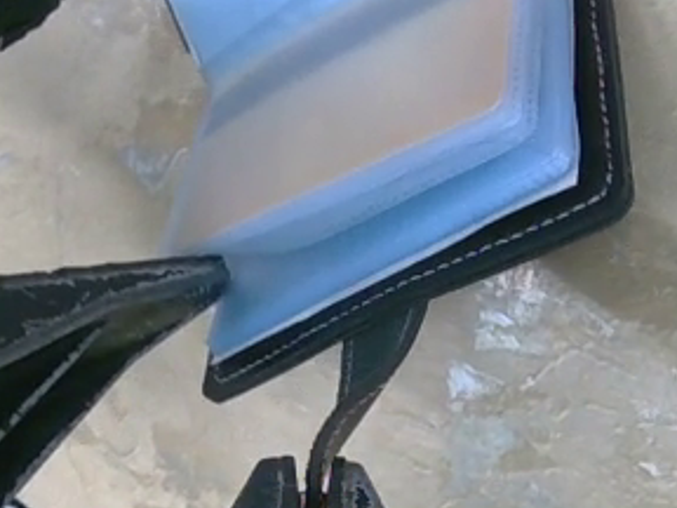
**Question:** Depth estimate for pixel 511,433, please.
a. 0.216 m
b. 0.316 m
**Answer:** a

**Question:** What depth would a depth sensor at the camera report for pixel 3,208?
a. 0.594 m
b. 1.162 m
c. 2.271 m
d. 0.304 m
**Answer:** d

**Question:** What's the camera depth reading for pixel 139,8?
a. 0.553 m
b. 0.258 m
c. 0.377 m
**Answer:** b

**Question:** What is the distance between pixel 513,328 and pixel 97,99, measured point to point?
a. 0.087 m
b. 0.139 m
c. 0.054 m
**Answer:** b

**Question:** Is pixel 97,99 nearer the camera than pixel 219,332, or is it the reverse?
a. pixel 97,99
b. pixel 219,332
**Answer:** b

**Question:** Give the 3D distance separating pixel 139,8 and pixel 219,332.
a. 0.054 m
b. 0.417 m
c. 0.211 m
d. 0.106 m
**Answer:** d

